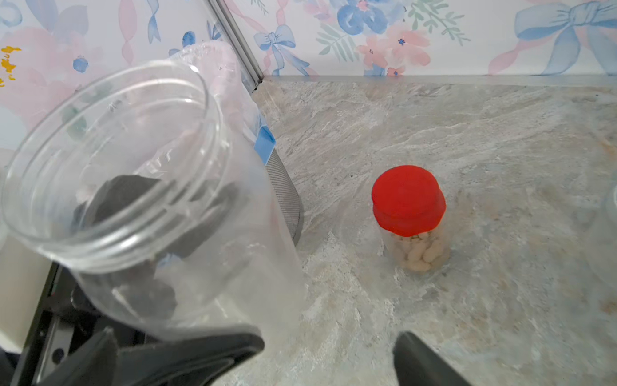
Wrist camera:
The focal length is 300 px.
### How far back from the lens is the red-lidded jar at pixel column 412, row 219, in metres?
Around 0.326 m.

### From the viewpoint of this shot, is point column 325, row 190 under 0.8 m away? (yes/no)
yes

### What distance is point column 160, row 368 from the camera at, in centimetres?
Roughly 10.9 cm.

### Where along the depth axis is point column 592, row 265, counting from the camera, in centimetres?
36.6 cm from the camera.

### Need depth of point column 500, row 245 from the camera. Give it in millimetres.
406 mm, roughly.

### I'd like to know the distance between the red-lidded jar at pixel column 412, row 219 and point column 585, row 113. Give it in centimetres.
It comes to 31.8 cm.

